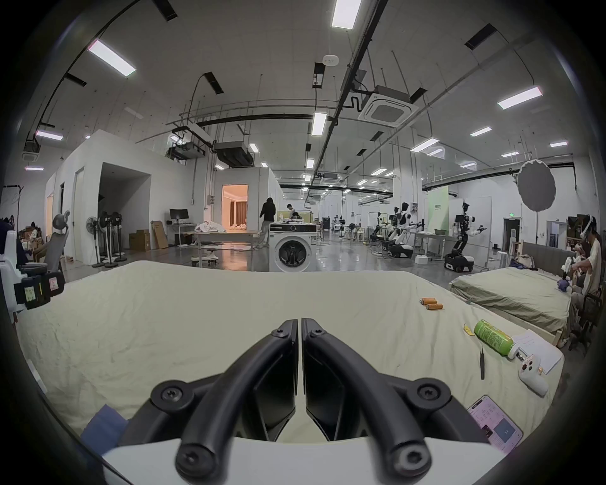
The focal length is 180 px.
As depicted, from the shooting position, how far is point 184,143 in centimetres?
474.9

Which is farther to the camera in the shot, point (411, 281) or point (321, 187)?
point (321, 187)

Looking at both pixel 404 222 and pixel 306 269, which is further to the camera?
pixel 404 222

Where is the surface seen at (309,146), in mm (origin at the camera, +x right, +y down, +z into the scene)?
(340, -5027, 8553)

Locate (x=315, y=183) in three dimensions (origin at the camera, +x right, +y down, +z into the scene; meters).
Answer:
(0.572, -2.877, 8.339)

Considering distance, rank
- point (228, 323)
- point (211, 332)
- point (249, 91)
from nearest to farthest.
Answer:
point (211, 332), point (228, 323), point (249, 91)

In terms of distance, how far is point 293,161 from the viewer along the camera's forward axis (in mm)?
9069

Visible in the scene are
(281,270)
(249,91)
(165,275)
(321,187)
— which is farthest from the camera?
(321,187)

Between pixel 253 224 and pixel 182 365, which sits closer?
pixel 182 365

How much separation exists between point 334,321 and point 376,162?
30.904 ft

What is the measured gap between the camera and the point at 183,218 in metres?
5.357

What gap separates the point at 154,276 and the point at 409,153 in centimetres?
852.7

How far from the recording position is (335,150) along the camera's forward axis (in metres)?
8.647

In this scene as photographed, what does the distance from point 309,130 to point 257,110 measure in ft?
9.302

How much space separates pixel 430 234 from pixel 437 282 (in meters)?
2.305

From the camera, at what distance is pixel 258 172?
6.833 metres

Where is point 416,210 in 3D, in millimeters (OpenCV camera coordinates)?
(4593, -1322, 6310)

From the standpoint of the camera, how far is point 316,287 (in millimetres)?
821

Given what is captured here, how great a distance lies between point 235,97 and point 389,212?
26.578 feet

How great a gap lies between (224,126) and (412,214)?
8472 millimetres

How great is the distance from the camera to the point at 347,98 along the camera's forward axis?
4418 mm

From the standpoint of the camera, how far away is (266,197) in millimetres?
6961

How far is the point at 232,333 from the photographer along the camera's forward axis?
432mm
